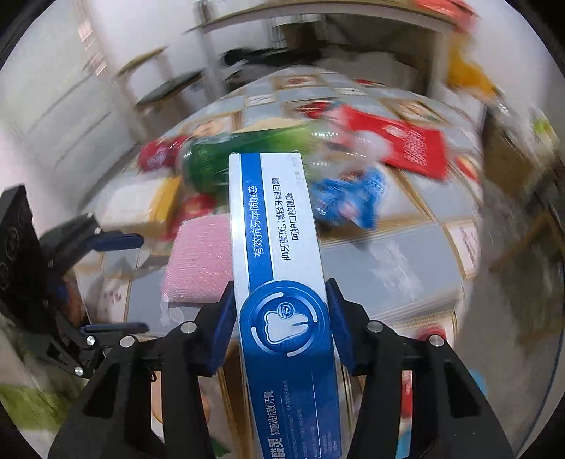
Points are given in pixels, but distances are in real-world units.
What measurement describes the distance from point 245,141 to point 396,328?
22.1 centimetres

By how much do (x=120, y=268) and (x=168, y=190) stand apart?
0.12 m

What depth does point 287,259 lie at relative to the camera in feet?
0.36

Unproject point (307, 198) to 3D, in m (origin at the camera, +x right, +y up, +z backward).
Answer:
(0.016, 0.020, -0.124)

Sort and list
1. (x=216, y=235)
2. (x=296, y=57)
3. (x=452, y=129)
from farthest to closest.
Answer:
(x=296, y=57) → (x=452, y=129) → (x=216, y=235)

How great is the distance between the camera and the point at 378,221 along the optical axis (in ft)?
0.67

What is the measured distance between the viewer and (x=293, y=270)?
10.8 cm

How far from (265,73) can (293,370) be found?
3.960 feet

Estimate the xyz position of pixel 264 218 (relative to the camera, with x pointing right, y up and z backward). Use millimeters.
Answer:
(-8, 8, -115)

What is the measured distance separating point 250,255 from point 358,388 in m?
0.13

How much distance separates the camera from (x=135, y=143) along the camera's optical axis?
1.39 metres

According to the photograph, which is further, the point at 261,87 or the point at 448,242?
the point at 261,87

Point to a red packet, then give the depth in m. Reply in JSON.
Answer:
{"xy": [403, 145], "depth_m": 0.264}

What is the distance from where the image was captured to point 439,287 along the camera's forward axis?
15.2 cm

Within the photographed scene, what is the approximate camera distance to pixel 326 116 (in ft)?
0.98

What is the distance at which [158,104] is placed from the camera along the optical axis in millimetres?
947

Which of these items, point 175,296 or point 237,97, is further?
point 237,97

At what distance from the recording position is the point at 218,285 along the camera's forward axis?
16.2 centimetres
